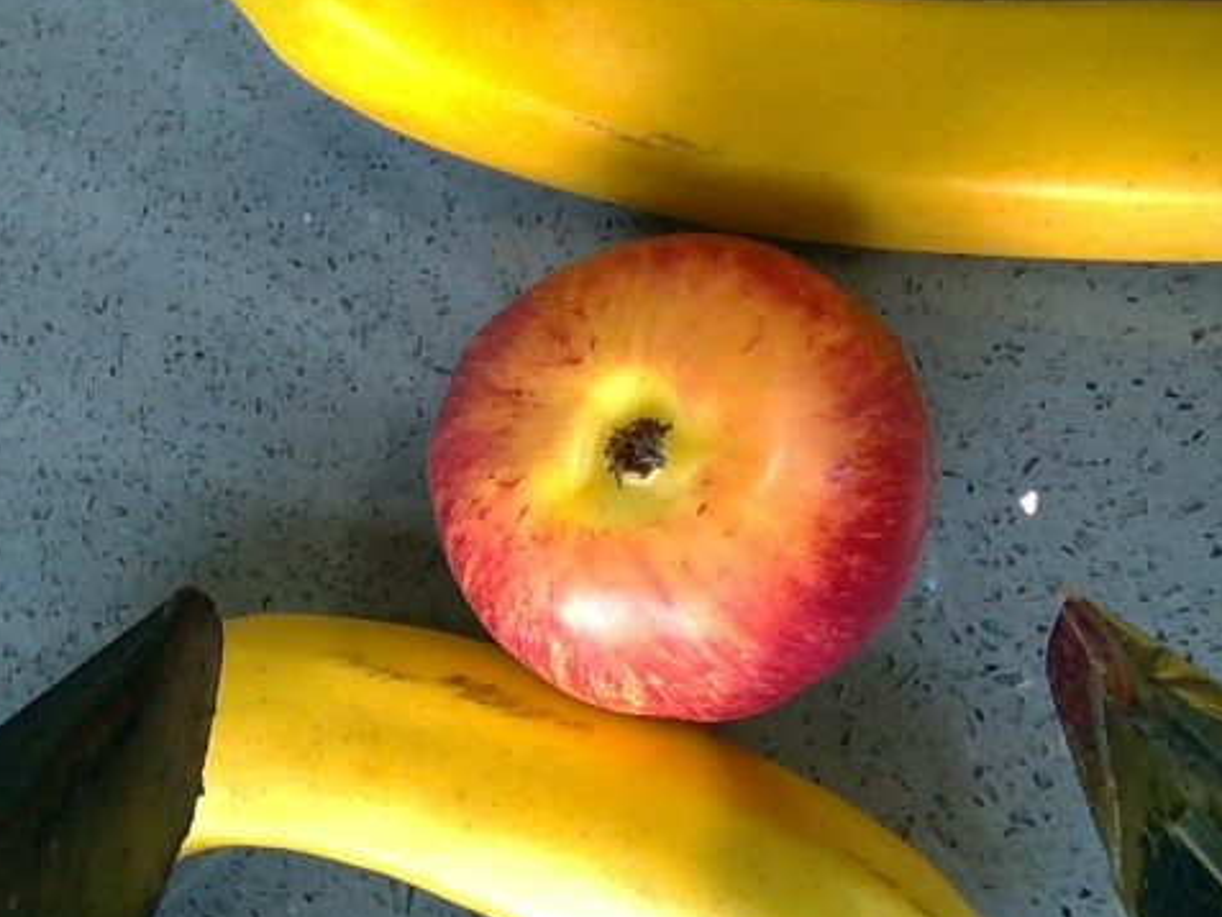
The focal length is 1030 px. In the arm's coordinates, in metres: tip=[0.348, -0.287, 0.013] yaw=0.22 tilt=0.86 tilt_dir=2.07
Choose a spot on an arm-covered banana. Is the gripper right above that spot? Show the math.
Arm-covered banana: at (559, 795)
Going straight down, the gripper lands at: (659, 644)
Offset right in the picture ~ -0.020 m
Offset up in the picture ~ -0.019 m
Picture right, in the arm's axes = (cos(yaw), sin(yaw)) = (cos(0.22), sin(0.22)) = (0.976, 0.218)
Picture up, in the arm's axes = (-sin(yaw), cos(yaw)) = (-0.218, 0.976)
Move = offset right * picture right + offset up * picture up = -0.020 * (0.976, 0.218) + (-0.019) * (-0.218, 0.976) = (-0.015, -0.023) m
Goal = tip + move = (0.348, -0.287) + (-0.015, -0.023) = (0.333, -0.310) m
Distance to move = sqrt((-0.015)**2 + (-0.023)**2) = 0.027 m
Lined up (within 0.02 m)? 0.027 >= 0.02, so no
